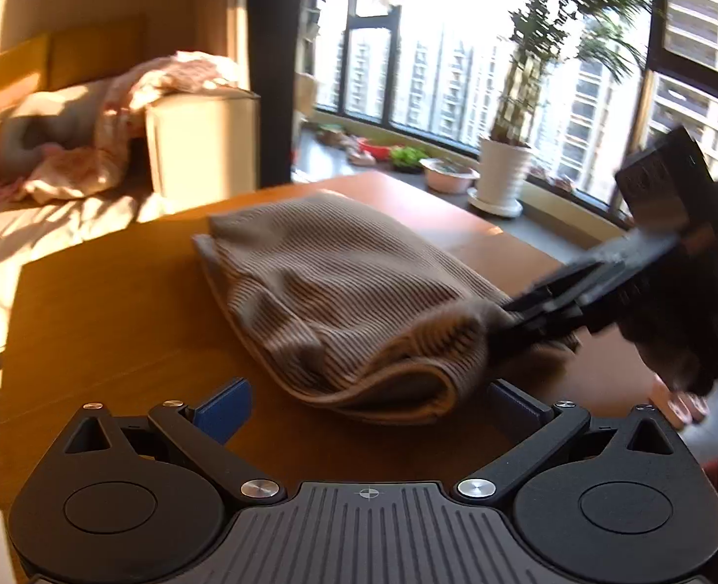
How far does the camera sit from the potted plant at pixel 502,164 in inches? About 69.2 inches
When you look at this photo, can you tell me which of the two, the sofa at pixel 72,130 or the surface at 491,116, is positioned farther away from the camera that took it? The surface at 491,116
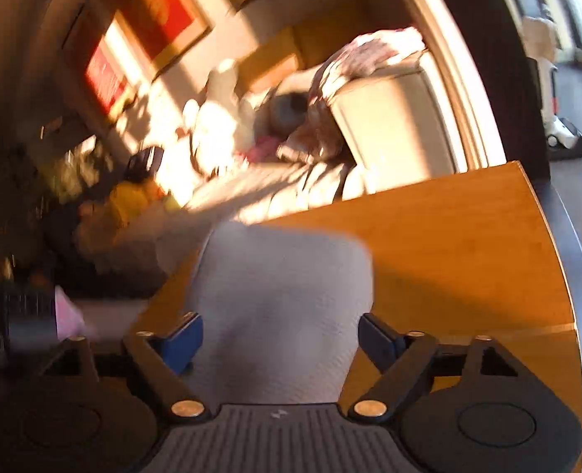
How far does the camera sit from the surface at 125,137 in inches? About 94.2 inches
When you look at this photo, can you tell me which of the two, the surface at 34,275 or the surface at 224,108, is positioned farther away from the camera that took it? The surface at 34,275
